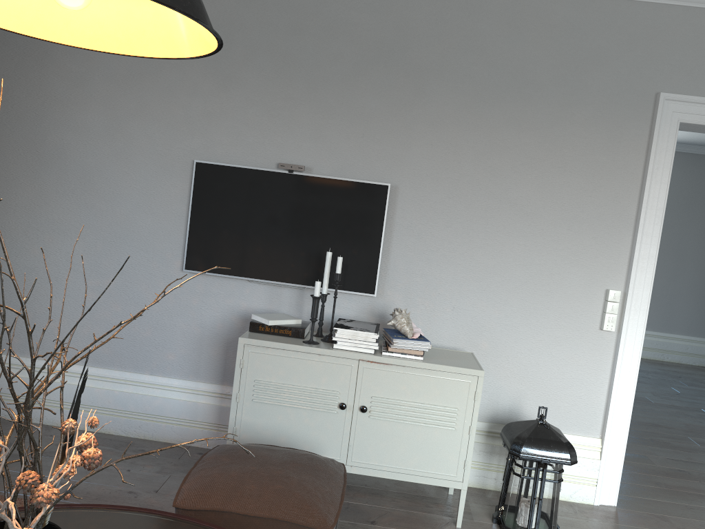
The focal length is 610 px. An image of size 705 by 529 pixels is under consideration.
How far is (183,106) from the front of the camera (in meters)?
3.31

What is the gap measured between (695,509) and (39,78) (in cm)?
434

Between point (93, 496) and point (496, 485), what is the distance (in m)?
2.03

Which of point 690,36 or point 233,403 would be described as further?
point 690,36

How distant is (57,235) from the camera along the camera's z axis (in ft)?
11.2

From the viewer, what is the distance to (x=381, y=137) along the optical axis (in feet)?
10.7

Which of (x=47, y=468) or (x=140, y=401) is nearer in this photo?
(x=47, y=468)

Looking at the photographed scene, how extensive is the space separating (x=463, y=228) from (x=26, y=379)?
2.57 meters

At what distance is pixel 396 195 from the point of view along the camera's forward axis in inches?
129

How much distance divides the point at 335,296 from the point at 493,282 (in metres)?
0.89

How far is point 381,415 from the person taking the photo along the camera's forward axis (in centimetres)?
284

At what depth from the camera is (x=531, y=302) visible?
3272mm

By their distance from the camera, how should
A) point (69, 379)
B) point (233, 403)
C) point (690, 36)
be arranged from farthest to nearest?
point (69, 379) → point (690, 36) → point (233, 403)

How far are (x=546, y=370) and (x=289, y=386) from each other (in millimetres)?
1413

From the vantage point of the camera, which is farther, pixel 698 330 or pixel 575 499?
pixel 698 330

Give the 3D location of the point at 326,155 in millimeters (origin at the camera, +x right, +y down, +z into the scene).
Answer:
(-139, -565, 3281)

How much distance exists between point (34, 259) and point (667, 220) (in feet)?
23.6

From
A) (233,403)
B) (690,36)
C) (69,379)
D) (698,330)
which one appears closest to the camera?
(233,403)

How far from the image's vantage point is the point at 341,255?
328 cm

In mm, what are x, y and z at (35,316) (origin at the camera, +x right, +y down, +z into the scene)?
(-1790, 316, 3446)

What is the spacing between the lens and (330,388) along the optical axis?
2842 mm

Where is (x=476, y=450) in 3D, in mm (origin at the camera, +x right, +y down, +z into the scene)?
(673, 1030, 3306)

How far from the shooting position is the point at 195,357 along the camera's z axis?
3.41m
